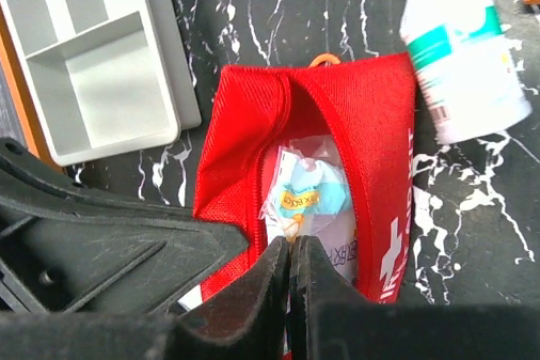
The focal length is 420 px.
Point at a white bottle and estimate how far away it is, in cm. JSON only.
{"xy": [450, 32], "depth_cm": 18.8}
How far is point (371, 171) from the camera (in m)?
0.160
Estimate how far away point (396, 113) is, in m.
0.188
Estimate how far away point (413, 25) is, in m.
0.198
